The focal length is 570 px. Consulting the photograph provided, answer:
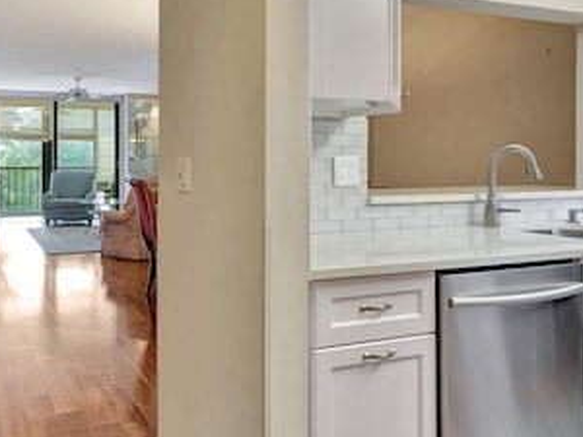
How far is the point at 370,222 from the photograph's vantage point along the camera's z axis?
94.1 inches

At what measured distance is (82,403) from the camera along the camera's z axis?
8.99 ft

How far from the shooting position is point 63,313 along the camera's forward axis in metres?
4.19

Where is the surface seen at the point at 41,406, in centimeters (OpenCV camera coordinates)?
(-119, 89, 267)

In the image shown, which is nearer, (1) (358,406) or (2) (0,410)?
(1) (358,406)

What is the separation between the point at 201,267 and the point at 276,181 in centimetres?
52

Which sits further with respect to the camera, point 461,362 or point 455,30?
point 455,30

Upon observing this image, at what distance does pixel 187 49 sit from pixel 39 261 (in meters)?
5.01

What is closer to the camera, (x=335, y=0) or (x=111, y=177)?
(x=335, y=0)

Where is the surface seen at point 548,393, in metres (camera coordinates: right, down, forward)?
(0.78, 0.53, 2.04)

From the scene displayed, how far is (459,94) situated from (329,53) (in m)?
2.40

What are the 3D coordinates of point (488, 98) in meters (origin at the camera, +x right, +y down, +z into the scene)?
(1.20, -0.77, 3.76)

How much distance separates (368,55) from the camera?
69.5 inches

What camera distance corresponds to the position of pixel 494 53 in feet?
12.2

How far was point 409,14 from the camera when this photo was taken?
3.95 m

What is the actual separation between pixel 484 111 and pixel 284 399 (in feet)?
9.12

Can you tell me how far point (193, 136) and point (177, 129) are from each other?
168 millimetres

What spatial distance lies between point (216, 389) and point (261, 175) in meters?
0.71

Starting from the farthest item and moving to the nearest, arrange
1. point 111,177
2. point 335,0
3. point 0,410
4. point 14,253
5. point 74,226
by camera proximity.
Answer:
1. point 111,177
2. point 74,226
3. point 14,253
4. point 0,410
5. point 335,0

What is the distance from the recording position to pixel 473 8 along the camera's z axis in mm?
2758

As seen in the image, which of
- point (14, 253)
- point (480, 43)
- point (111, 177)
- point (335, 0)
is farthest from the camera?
point (111, 177)

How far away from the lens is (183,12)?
1.91 meters

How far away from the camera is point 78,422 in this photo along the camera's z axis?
2.55 meters
